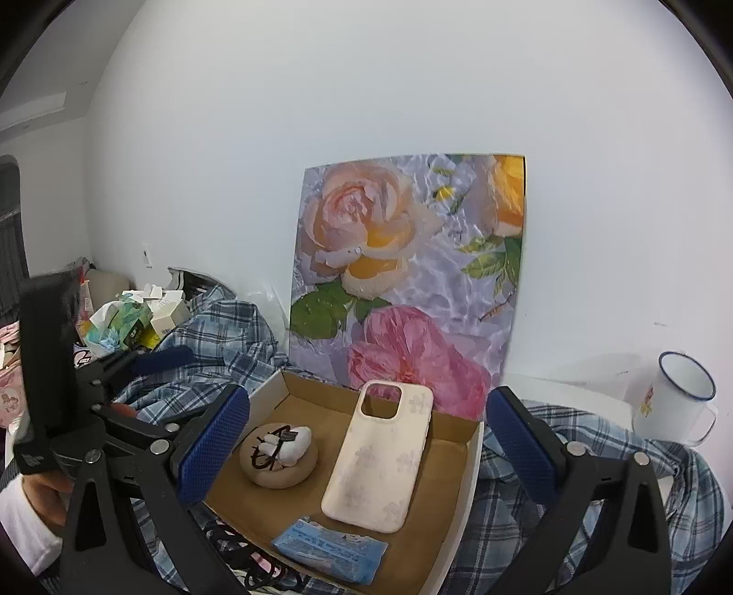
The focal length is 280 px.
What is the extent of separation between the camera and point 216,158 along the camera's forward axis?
1.582 ft

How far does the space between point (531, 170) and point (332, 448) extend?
1.269 feet

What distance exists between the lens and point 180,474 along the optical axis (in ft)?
0.18

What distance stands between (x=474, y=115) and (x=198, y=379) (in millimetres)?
526

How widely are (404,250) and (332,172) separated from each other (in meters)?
0.15

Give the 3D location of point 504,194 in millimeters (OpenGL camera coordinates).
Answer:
(141, 114, -247)

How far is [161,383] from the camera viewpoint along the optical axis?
13.65 inches

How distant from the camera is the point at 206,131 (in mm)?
470

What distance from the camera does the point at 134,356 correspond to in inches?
6.77

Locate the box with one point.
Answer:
[463,476]

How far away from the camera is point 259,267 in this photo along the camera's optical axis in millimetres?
527

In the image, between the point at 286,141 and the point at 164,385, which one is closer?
the point at 164,385

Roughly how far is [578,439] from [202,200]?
30.89 inches

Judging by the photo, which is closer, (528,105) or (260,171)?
(528,105)

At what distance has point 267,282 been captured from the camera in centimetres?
52.8

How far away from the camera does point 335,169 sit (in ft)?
1.15

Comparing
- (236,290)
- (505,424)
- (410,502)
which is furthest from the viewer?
(236,290)

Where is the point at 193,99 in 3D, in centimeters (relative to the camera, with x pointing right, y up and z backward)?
(-42.7, 51.2, -45.6)
